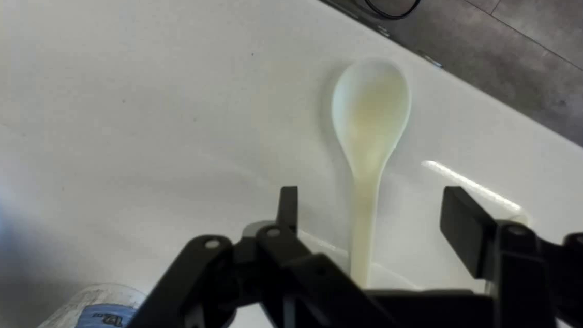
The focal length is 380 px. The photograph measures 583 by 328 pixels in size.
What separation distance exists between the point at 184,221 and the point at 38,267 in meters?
0.092

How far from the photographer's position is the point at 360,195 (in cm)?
19.6

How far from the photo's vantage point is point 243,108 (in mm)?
185

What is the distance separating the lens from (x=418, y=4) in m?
0.918

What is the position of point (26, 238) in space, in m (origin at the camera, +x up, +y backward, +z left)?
(-0.041, -0.215, 0.146)

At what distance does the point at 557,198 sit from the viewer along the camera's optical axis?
0.191 metres

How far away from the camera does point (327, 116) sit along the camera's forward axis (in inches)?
7.25

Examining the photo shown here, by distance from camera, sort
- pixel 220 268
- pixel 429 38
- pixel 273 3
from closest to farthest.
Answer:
pixel 220 268 → pixel 273 3 → pixel 429 38

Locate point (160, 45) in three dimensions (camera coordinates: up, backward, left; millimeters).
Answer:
(55, -177, 60)

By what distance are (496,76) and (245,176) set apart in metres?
0.978

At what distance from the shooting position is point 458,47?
947 mm

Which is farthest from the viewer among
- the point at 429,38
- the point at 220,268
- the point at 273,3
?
the point at 429,38

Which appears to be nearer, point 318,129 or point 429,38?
point 318,129

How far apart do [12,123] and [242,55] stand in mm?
121

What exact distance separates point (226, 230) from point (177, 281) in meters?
0.111

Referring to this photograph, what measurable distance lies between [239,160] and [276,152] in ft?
0.064

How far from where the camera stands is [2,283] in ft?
0.743

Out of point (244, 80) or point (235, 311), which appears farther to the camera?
point (244, 80)

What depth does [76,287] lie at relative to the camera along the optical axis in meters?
0.225

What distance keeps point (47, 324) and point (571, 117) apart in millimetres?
1202

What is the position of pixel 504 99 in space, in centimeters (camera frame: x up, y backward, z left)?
(17.1, -98.5, -56.5)

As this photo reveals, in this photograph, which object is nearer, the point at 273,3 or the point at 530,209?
the point at 273,3

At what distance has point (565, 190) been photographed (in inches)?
7.45
